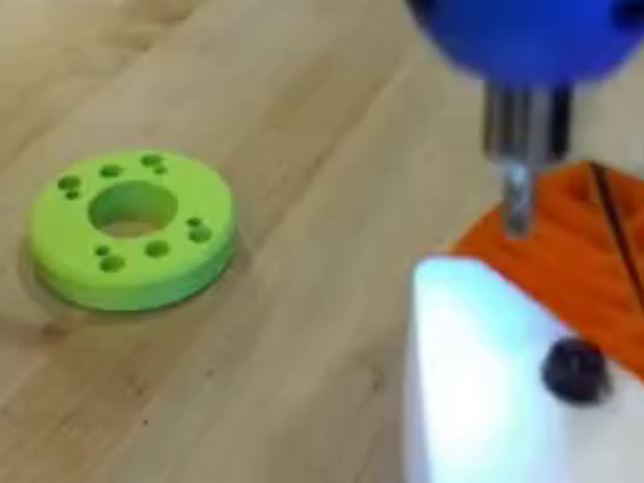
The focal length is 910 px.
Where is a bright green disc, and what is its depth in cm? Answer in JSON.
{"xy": [131, 226], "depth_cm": 40.7}
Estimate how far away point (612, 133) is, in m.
0.50
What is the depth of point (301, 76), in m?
0.53
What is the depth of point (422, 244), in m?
0.42
